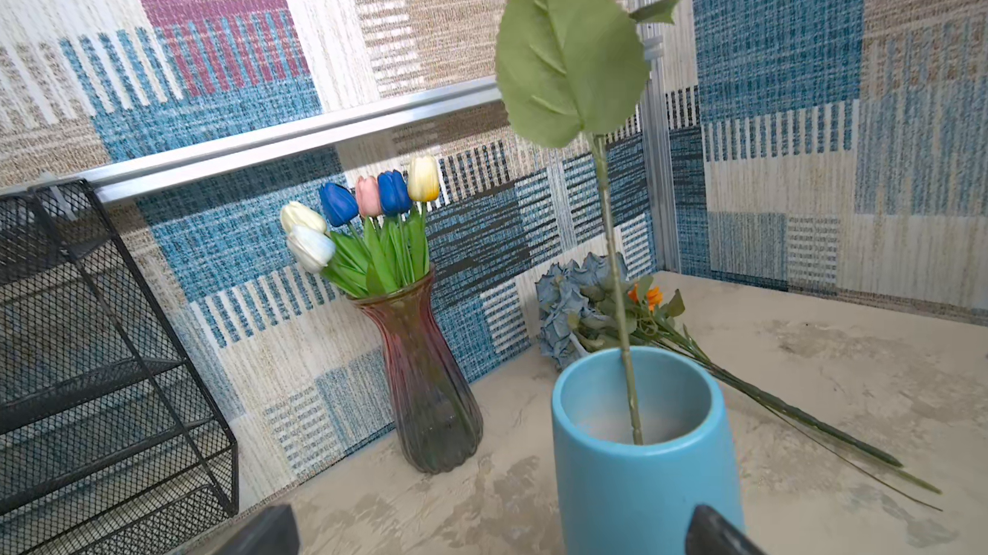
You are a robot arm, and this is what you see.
the blue vase offset from fingertips along pointing direction:
1.6 inches
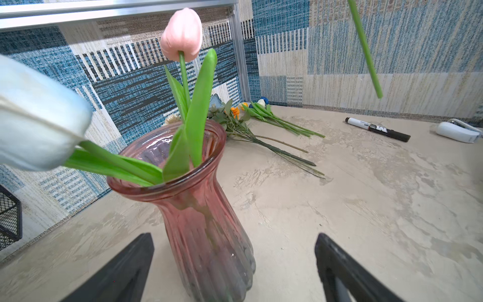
the pink tulip offset from fingertips along pointing direction:
4.1 inches
